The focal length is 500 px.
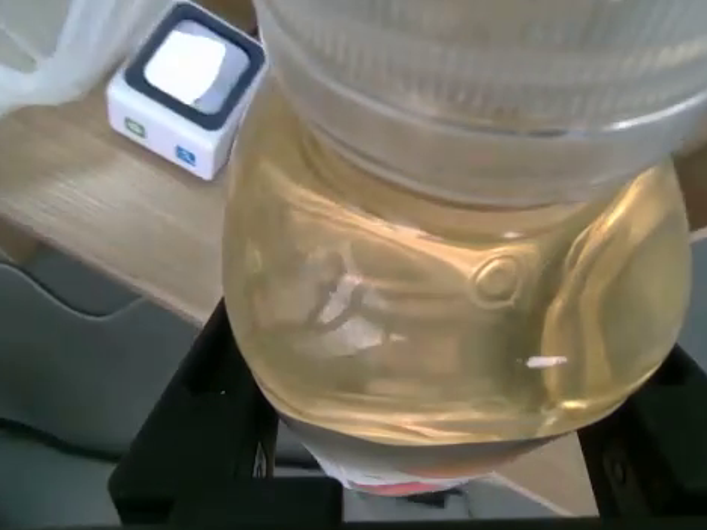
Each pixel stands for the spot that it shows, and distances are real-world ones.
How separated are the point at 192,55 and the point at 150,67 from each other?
0.122ft

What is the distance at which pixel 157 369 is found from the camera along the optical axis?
94.1 centimetres

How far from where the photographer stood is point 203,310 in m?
0.394

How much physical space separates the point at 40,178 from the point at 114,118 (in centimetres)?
7.4

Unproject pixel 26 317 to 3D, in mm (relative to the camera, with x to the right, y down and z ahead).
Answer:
(-592, 96, 900)

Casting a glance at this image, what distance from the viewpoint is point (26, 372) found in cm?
88.1

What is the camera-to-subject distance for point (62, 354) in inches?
35.52

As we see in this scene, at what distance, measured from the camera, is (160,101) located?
40.2 centimetres

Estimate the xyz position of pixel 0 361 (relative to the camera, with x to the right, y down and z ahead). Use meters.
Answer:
(-0.620, 0.170, 0.874)

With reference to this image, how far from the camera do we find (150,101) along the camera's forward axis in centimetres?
39.7

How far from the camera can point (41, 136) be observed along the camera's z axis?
1.271 ft

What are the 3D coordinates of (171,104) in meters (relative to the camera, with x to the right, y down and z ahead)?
(-0.149, -0.131, 0.404)

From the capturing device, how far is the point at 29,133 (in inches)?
15.13

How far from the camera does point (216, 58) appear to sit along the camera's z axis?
42.8cm

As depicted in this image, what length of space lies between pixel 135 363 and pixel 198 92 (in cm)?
67.4
